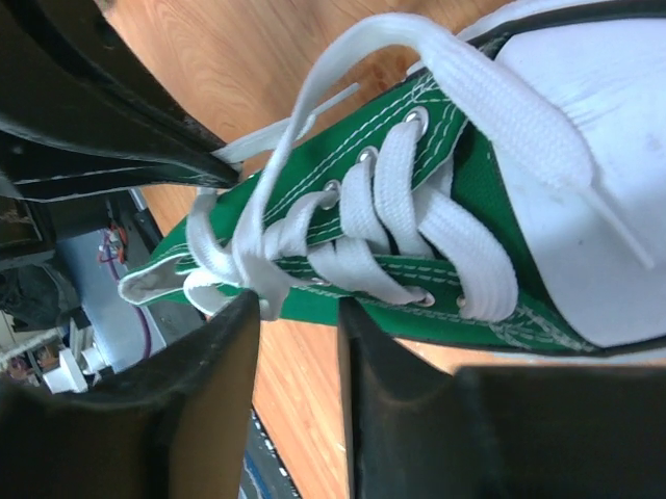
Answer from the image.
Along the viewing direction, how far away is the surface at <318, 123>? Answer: 7.5 in
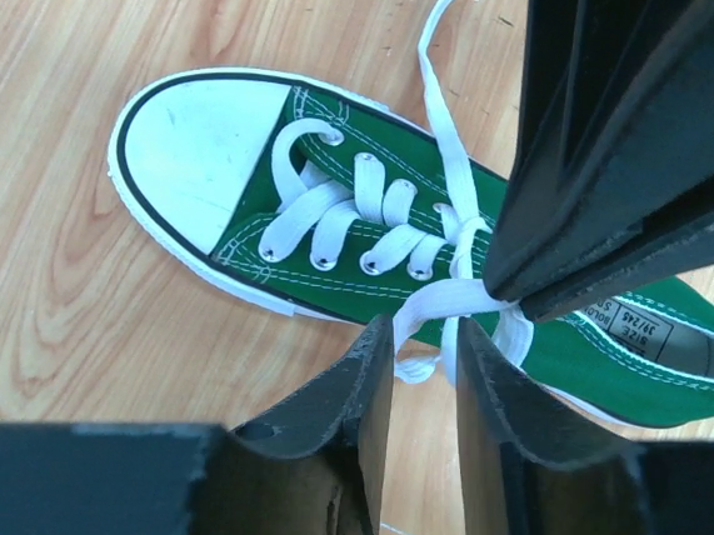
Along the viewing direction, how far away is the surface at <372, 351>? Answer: 4.6 in
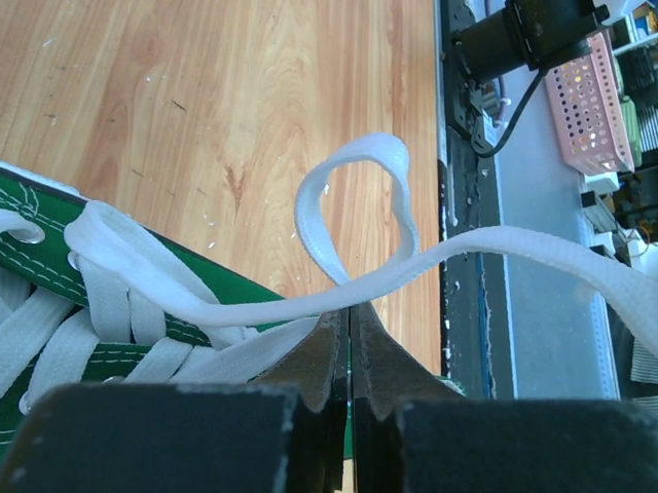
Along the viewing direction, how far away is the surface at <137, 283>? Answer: 5.1 in
